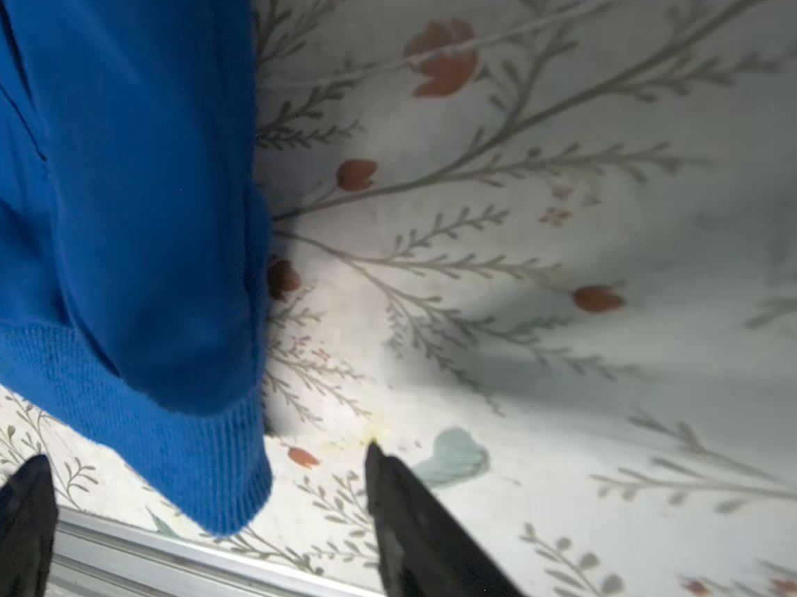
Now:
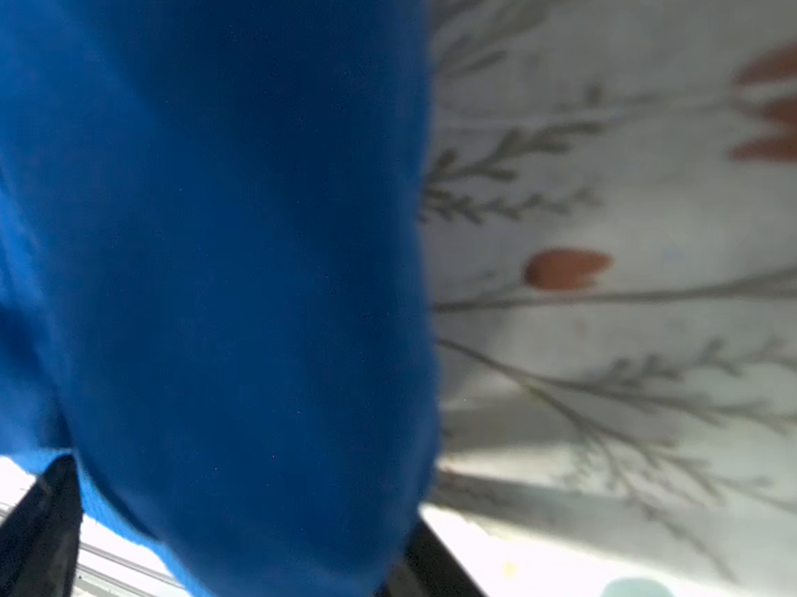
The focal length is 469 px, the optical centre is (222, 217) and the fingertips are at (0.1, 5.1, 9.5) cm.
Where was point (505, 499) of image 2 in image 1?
[360, 372]
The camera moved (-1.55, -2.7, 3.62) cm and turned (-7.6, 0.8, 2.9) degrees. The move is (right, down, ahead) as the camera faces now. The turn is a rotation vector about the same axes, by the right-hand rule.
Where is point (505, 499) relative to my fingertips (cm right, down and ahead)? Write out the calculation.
Match in image 1: (360, 372)
Lens distortion: small
Corrected for the turn = (360, 372) rotated by (7.6, -0.8, -2.9) degrees = (354, 298)
Disparity in y = 298 - 499 = -201 px
Pixels from centre = 298 - 217 = 81 px
Depth = (focal length · move down - pixels from centre · move ahead) / disparity = (469 · (-2.7) - 81 · 3.62) / (-201) = (-1266.3 - 293.22) / (-201) = -1559.52 / (-201) = 7.8 cm
Right of the camera ≈ 4.7 cm
Down from the camera ≈ 4.4 cm
Offset = (right, down, depth) - fingertips = (4.7, 4.4, 7.8) - (0.1, 5.1, 9.5) = (4.6, -0.7, -1.7) cm
Between the fingers? maybe
